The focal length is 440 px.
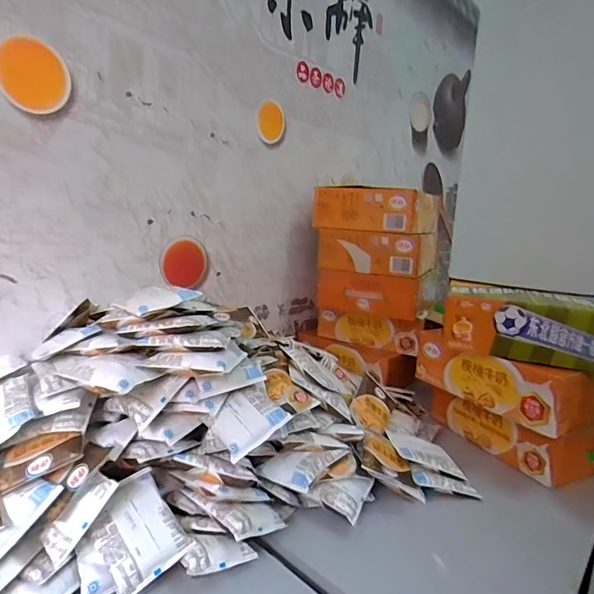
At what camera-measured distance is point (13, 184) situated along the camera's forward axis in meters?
0.708

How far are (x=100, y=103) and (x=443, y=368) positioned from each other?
0.857 metres

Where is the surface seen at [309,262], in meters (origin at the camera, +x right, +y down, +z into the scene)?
(0.038, -0.106, 1.316)

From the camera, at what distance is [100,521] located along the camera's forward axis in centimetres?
54.7

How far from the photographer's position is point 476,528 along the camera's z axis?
71.2 cm

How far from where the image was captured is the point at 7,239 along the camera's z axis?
723mm

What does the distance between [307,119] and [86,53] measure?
610mm

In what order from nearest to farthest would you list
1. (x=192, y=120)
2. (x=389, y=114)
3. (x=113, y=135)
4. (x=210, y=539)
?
(x=210, y=539)
(x=113, y=135)
(x=192, y=120)
(x=389, y=114)

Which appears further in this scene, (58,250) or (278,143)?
(278,143)

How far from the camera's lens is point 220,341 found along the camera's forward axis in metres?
0.625

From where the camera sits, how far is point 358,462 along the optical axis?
0.704m

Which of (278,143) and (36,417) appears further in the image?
(278,143)

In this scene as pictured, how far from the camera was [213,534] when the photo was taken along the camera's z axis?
22.68 inches

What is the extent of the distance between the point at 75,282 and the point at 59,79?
356mm

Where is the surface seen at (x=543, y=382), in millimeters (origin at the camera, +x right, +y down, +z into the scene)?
(421, 146, 754)

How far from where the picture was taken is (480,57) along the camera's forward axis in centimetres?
180.6

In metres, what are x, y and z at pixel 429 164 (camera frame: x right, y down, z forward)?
(0.549, -0.551, 1.799)

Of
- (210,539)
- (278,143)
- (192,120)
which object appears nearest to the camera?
(210,539)

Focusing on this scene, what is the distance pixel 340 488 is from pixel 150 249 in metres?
0.598

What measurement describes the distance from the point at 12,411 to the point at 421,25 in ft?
5.612

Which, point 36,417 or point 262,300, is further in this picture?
point 262,300

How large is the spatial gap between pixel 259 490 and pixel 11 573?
30.6 cm

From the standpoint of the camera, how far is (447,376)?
3.052ft
